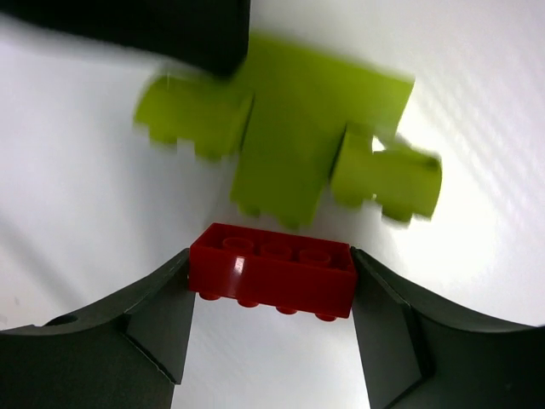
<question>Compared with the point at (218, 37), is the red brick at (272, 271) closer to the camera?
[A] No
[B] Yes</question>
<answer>A</answer>
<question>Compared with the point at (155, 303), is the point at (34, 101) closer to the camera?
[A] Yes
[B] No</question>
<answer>B</answer>
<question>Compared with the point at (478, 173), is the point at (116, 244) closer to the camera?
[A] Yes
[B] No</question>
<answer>B</answer>
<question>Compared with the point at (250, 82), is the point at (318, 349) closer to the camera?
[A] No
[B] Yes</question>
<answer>A</answer>
